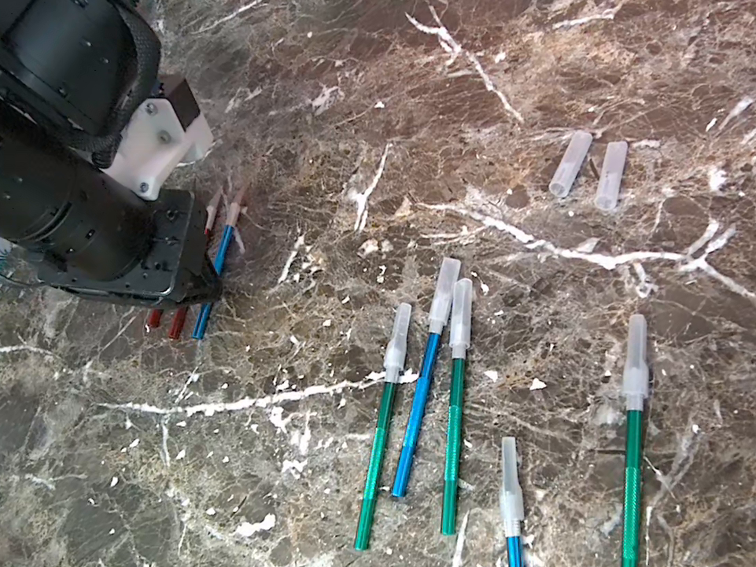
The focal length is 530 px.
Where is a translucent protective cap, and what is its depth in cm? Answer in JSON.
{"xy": [638, 370], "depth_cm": 26.9}
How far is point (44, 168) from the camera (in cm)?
26.1
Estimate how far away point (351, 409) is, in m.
0.346
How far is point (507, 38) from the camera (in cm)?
39.2
